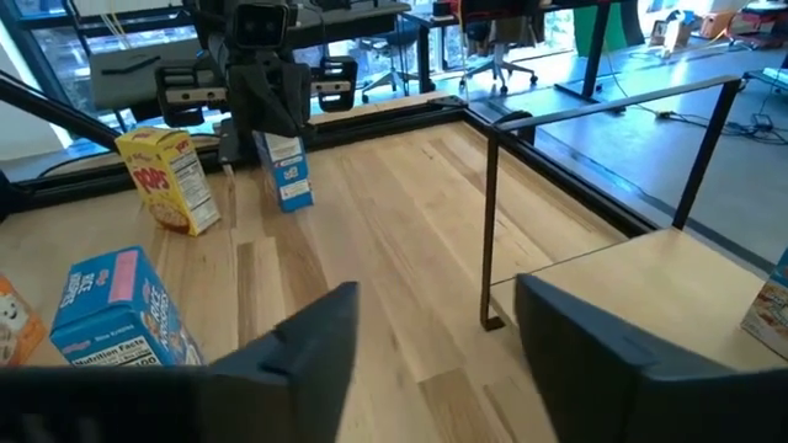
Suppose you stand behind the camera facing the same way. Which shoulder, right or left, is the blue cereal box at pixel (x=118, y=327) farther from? right
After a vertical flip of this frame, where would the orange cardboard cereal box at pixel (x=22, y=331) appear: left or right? left
